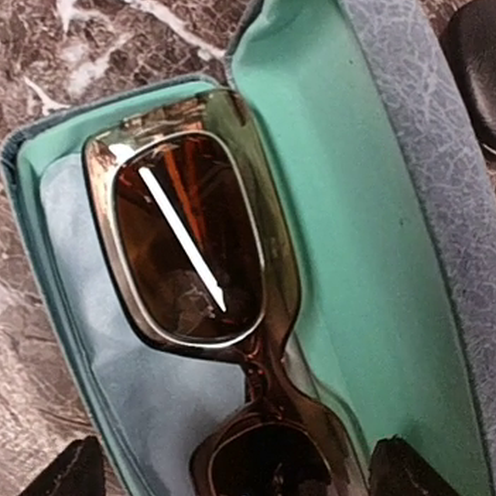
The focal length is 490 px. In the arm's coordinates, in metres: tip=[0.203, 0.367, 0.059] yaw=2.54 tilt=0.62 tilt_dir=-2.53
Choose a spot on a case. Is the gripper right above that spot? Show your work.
Case: at (379, 304)
Going straight down, the gripper lands at: (216, 435)
Error right in the image ≈ 0.036 m
Error up in the image ≈ 0.034 m
Image right, in the arm's axes = (cos(yaw), sin(yaw)) = (cos(2.54), sin(2.54)) = (-0.824, 0.566)
Image up, in the arm's axes = (-sin(yaw), cos(yaw)) = (-0.566, -0.824)
Move = error right × image right + error up × image up = 0.036 × (-0.824, 0.566) + 0.034 × (-0.566, -0.824) = (-0.049, -0.008) m
Goal = tip + move = (0.203, 0.367) + (-0.049, -0.008) = (0.154, 0.359) m
Distance to move = √((-0.049)² + (-0.008)²) = 0.050 m
Lined up (within 0.02 m)? 0.050 ≥ 0.02, so no
